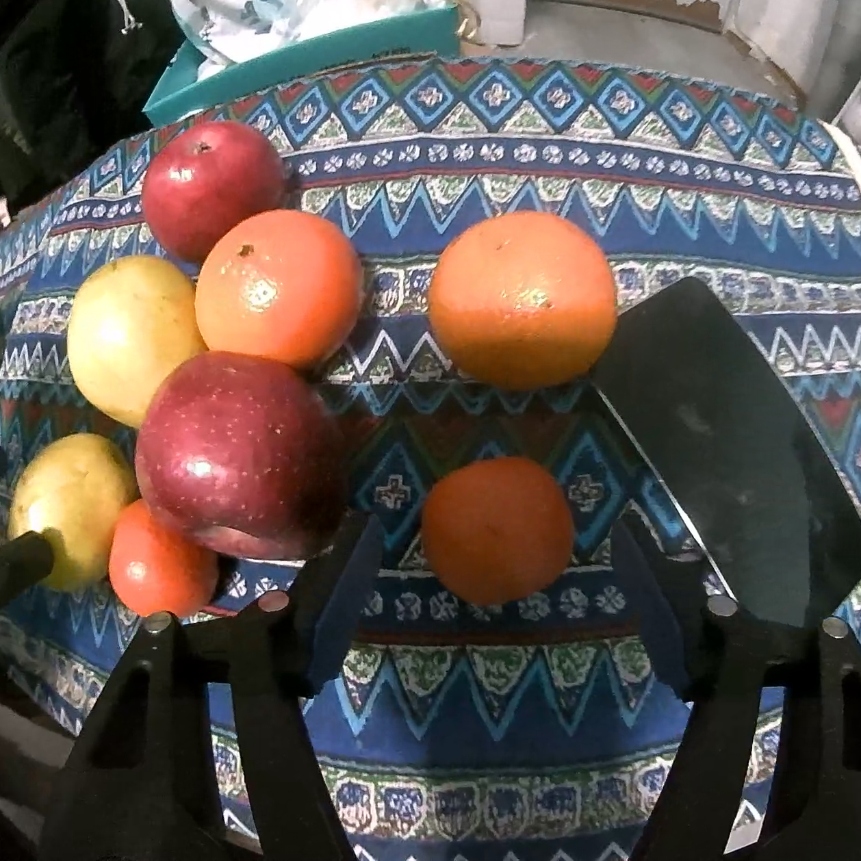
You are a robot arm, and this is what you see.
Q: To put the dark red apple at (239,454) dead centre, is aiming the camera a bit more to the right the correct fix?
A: no
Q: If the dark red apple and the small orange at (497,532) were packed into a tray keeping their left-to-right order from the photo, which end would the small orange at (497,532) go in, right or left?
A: right
